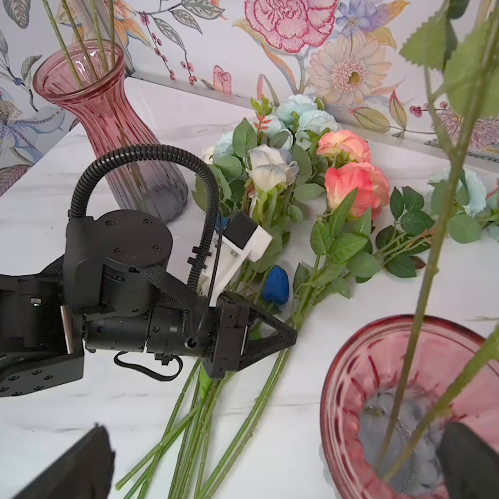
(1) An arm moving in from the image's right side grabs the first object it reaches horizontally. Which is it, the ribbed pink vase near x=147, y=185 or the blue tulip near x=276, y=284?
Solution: The blue tulip
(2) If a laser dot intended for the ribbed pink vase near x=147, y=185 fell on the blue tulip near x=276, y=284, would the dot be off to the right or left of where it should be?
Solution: Right
